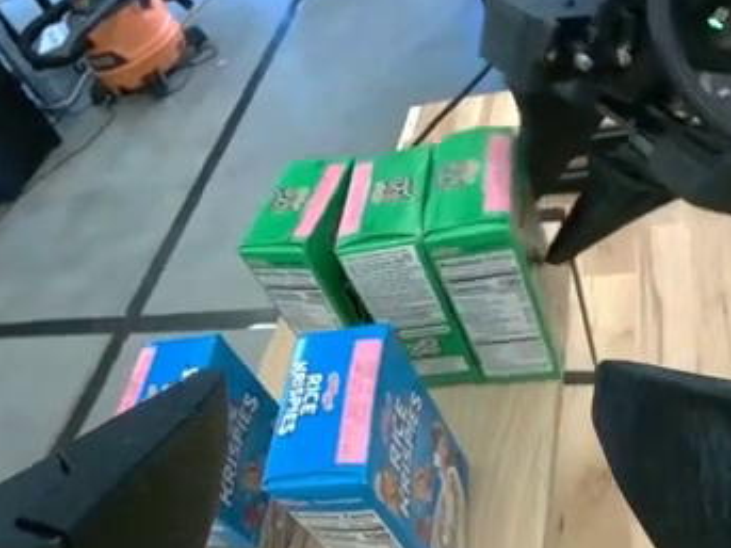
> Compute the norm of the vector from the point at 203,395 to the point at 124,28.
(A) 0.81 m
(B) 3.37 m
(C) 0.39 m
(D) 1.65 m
B
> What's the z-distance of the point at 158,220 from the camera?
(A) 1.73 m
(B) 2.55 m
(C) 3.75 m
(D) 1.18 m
B
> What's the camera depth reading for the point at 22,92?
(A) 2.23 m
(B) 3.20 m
B
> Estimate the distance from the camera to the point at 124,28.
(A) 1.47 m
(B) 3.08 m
B
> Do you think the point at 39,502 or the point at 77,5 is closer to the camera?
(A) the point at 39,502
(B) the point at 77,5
A
